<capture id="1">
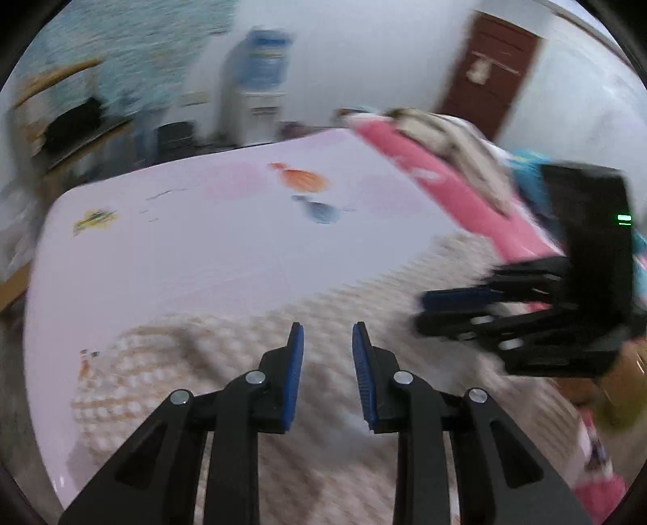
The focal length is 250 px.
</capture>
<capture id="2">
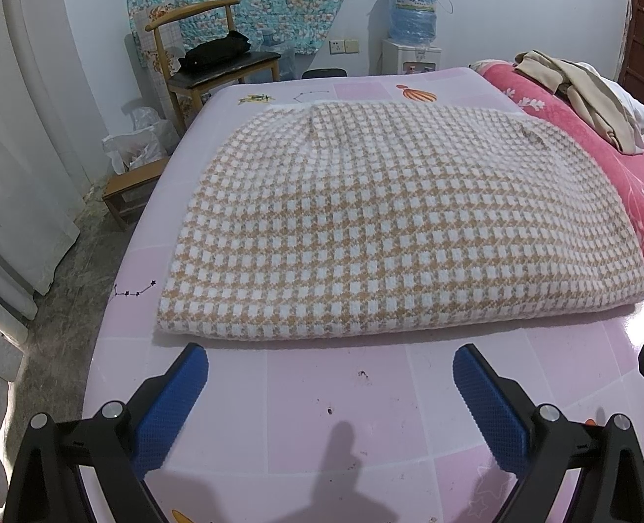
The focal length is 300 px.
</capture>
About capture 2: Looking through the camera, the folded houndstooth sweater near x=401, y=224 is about 7.7 inches away.
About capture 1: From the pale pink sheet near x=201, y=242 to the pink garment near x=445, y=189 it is 14.9 inches.
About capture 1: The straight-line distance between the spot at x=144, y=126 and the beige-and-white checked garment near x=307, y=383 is 58.6 inches.
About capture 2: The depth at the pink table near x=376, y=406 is 6.6 inches.
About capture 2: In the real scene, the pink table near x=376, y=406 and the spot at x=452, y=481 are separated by 2.7 inches, point to point.
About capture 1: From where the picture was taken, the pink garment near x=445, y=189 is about 14.7 inches away.
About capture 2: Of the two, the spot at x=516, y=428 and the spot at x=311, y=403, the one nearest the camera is the spot at x=516, y=428.
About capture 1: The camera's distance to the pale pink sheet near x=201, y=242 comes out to 8.9 inches.
